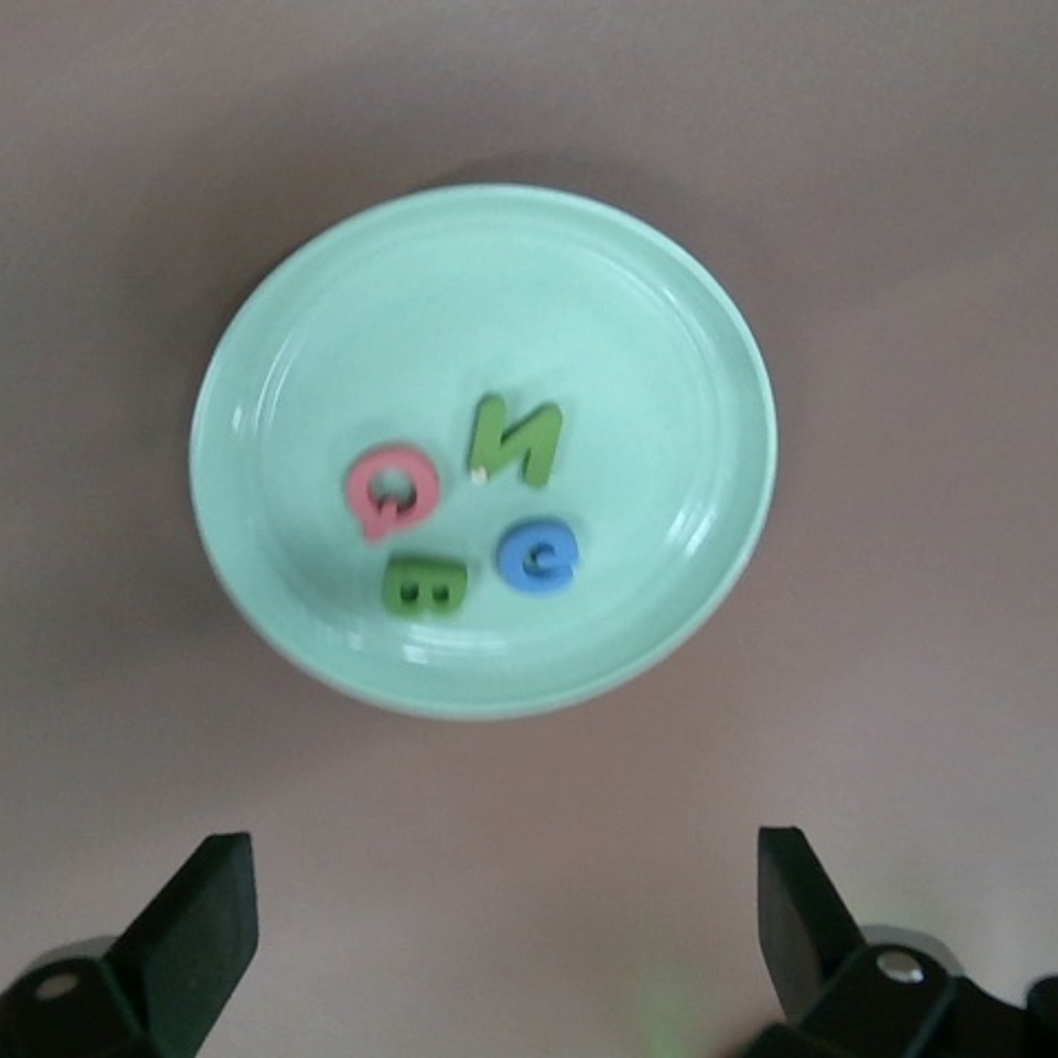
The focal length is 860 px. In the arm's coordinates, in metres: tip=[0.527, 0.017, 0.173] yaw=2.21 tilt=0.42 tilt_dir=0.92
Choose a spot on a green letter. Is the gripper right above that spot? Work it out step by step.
Green letter: pixel (497, 446)
Going straight down, the gripper lands at: (468, 469)
Offset right in the picture ~ 0.010 m
Offset up in the picture ~ 0.009 m
Picture right, in the arm's axes = (cos(yaw), sin(yaw)) = (cos(2.21), sin(2.21)) = (-0.597, 0.803)
Picture up, in the arm's axes = (-sin(yaw), cos(yaw)) = (-0.803, -0.597)
Move = offset right * picture right + offset up * picture up = 0.010 * (-0.597, 0.803) + 0.009 * (-0.803, -0.597) = (-0.013, 0.003) m
Goal = tip + move = (0.527, 0.017) + (-0.013, 0.003) = (0.514, 0.020) m
Length of the move = sqrt((-0.013)**2 + 0.003**2) = 0.013 m
Lined up (within 0.02 m)? 0.013 < 0.02, so yes
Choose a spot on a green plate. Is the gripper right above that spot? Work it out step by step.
Green plate: pixel (530, 298)
Going straight down, the gripper lands at: (468, 469)
Offset right in the picture ~ 0.024 m
Offset up in the picture ~ 0.059 m
Picture right, in the arm's axes = (cos(yaw), sin(yaw)) = (cos(2.21), sin(2.21)) = (-0.597, 0.803)
Picture up, in the arm's axes = (-sin(yaw), cos(yaw)) = (-0.803, -0.597)
Move = offset right * picture right + offset up * picture up = 0.024 * (-0.597, 0.803) + 0.059 * (-0.803, -0.597) = (-0.062, -0.016) m
Goal = tip + move = (0.527, 0.017) + (-0.062, -0.016) = (0.465, 0.001) m
Length of the move = sqrt((-0.062)**2 + (-0.016)**2) = 0.064 m
Lined up (within 0.02 m)? 0.064 >= 0.02, so no
